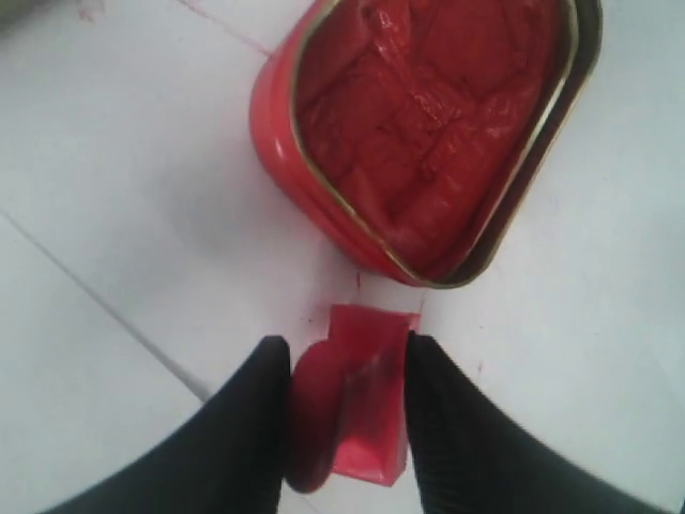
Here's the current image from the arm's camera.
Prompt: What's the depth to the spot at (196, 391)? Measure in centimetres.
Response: That's 12.5 centimetres.

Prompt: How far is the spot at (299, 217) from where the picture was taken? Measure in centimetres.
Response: Depth: 14.2 centimetres.

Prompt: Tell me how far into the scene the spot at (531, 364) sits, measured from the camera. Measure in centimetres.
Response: Roughly 20.1 centimetres from the viewpoint.

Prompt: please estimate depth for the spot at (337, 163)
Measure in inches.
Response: Roughly 5.4 inches from the viewpoint.

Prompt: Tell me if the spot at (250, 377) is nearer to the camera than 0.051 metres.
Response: No

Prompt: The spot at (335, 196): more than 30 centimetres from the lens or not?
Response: No

